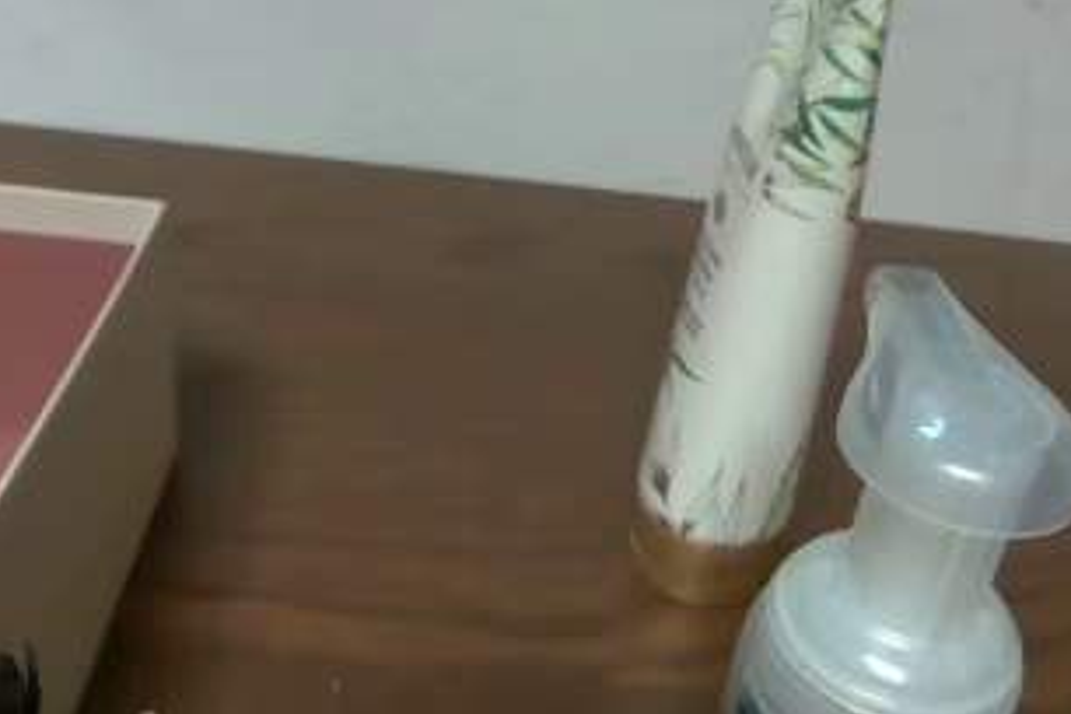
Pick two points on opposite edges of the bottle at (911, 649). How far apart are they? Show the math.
True size ~ 4.1 cm
Endpoints: (755, 609), (1019, 678)
Size in the image = sqrt((1019 - 755)**2 + (678 - 609)**2) = 273 px
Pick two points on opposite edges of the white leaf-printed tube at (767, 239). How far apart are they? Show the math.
True size ~ 3.8 cm
Endpoints: (706, 224), (846, 258)
Size in the image = sqrt((846 - 706)**2 + (258 - 224)**2) = 144 px
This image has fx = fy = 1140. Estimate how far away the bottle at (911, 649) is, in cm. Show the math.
Distance from the camera = focal length * true size / size in the image = 1140 * 4.1 / 273 = 17.1 cm
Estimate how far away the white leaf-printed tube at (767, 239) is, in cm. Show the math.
Distance from the camera = focal length * true size / size in the image = 1140 * 3.8 / 144 = 30.1 cm
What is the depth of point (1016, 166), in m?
0.627
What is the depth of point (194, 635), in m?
0.316
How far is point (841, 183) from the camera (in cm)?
27.8
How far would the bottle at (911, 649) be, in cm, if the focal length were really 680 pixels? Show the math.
Distance from the camera = focal length * true size / size in the image = 680 * 4.1 / 273 = 10.2 cm
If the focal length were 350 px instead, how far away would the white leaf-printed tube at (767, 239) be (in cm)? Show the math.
Distance from the camera = focal length * true size / size in the image = 350 * 3.8 / 144 = 9.2 cm
